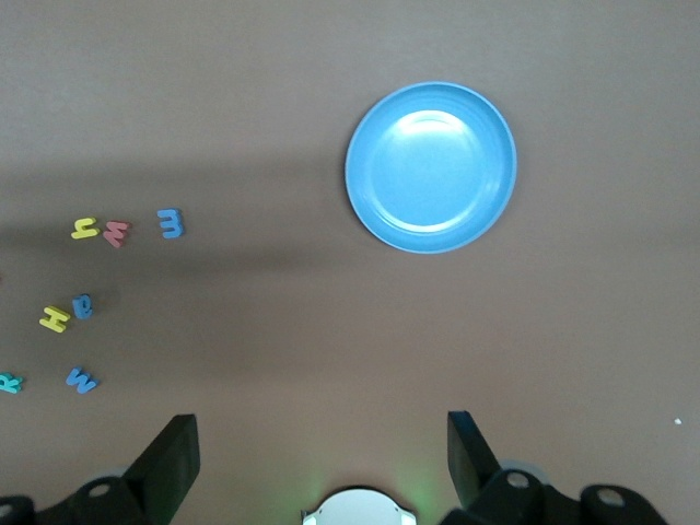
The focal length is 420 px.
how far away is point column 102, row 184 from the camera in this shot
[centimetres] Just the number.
51.8
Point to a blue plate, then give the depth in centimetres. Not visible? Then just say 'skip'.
column 432, row 168, 50.6 cm
